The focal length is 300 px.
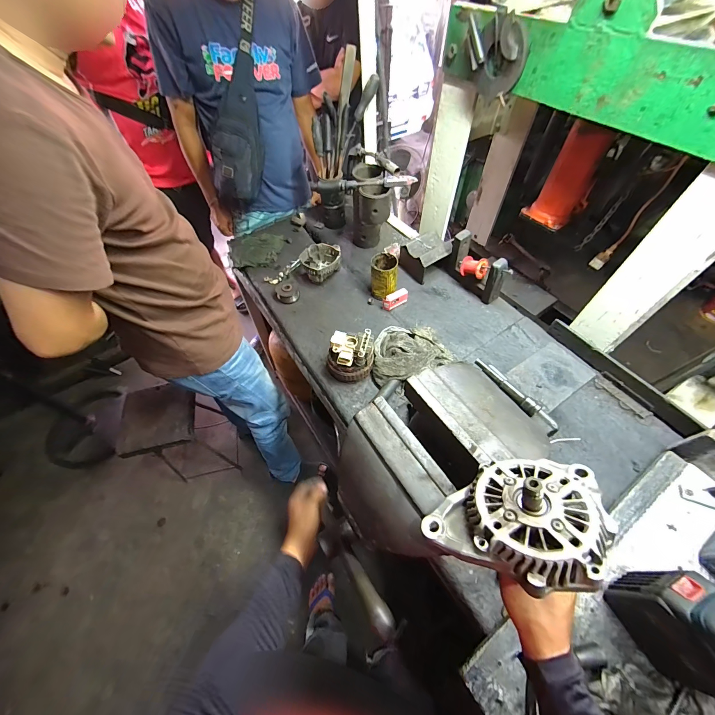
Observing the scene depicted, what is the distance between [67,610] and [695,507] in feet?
6.521

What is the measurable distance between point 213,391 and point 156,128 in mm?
1092

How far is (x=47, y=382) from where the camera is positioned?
4.994ft

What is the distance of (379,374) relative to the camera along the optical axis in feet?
2.400

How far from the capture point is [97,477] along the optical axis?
1.437m

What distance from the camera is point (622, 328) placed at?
785 mm

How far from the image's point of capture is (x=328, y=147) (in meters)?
0.963

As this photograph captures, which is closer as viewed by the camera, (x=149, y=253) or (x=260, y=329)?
(x=149, y=253)

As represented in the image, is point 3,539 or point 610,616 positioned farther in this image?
point 3,539

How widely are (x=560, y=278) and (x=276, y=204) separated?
6.434ft

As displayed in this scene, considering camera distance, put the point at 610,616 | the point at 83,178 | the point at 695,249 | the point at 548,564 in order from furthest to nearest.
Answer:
the point at 695,249 → the point at 610,616 → the point at 83,178 → the point at 548,564

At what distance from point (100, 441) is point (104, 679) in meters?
0.973

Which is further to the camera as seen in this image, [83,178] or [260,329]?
[260,329]

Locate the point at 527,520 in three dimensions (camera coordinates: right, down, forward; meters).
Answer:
(0.153, 0.147, 0.272)

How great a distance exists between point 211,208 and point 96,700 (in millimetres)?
1904

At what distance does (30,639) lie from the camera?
114.9 cm

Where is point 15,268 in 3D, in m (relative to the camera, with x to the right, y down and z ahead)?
(-0.422, -0.110, 0.374)

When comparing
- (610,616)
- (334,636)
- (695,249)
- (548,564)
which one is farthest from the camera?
(334,636)

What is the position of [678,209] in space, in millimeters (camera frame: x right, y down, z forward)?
(619, -286, 586)

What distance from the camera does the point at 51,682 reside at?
111.5 cm

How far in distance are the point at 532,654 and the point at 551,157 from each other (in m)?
1.134

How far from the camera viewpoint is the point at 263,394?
96.0 centimetres

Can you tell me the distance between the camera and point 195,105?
1016 millimetres
